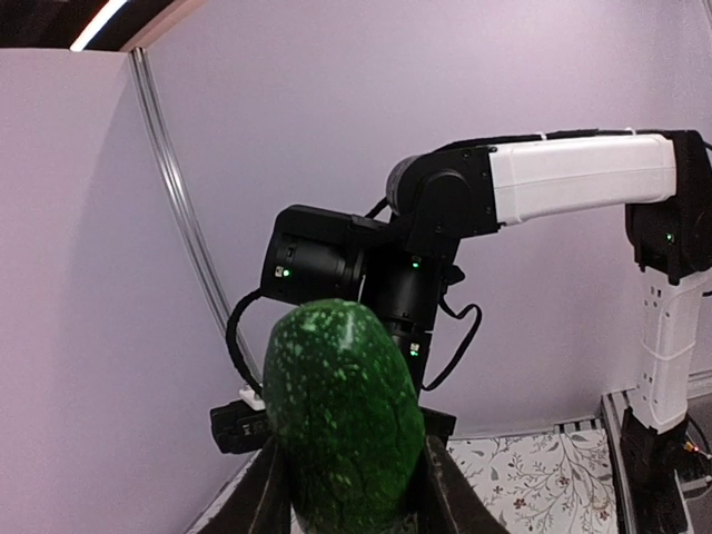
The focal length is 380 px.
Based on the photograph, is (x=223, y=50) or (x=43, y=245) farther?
(x=223, y=50)

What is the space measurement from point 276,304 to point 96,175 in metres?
0.438

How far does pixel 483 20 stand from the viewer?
17.97 inches

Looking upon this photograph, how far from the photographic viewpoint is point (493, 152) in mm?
225

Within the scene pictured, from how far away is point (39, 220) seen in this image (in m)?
0.466

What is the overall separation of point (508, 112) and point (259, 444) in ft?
1.705

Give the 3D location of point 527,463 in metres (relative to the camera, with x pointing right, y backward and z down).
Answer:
(0.282, -0.508, 0.324)

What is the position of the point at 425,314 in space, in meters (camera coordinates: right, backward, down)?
(0.049, -0.250, 0.035)

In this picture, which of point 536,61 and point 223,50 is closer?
point 536,61

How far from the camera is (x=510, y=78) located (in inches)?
18.64

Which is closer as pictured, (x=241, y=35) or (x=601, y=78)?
(x=601, y=78)

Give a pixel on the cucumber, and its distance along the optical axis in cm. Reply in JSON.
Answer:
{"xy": [345, 406], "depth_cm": 7.2}

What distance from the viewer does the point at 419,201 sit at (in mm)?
225

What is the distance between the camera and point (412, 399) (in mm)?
79

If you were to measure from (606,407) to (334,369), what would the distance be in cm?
69.4

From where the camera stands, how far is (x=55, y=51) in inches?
19.15

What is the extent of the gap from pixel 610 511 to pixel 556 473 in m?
0.114

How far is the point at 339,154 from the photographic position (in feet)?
1.990
